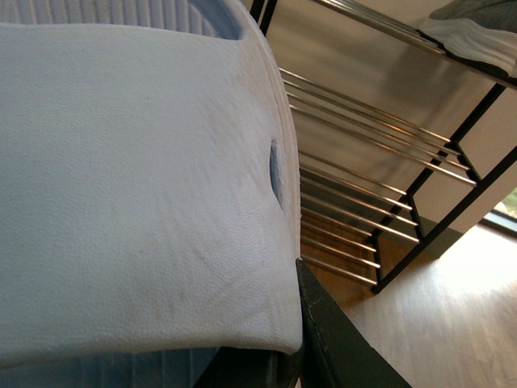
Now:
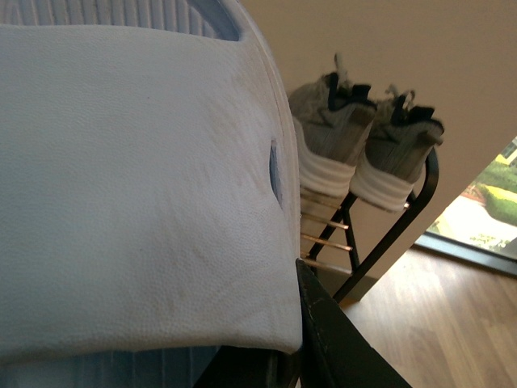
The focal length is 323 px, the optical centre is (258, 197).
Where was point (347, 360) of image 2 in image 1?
on the gripper
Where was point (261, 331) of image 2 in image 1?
on the gripper
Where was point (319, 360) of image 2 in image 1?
on the gripper
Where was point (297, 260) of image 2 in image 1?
on the gripper
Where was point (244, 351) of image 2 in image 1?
on the gripper
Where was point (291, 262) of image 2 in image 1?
on the gripper
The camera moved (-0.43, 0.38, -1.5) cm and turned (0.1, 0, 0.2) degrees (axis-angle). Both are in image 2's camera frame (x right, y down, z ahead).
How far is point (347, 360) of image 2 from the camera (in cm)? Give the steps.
In image 1: it moves with the camera, so can't triangulate
Depth by eye ≈ 6.1 cm
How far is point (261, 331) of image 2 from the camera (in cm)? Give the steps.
In image 1: it moves with the camera, so can't triangulate
Depth by eye ≈ 6.4 cm
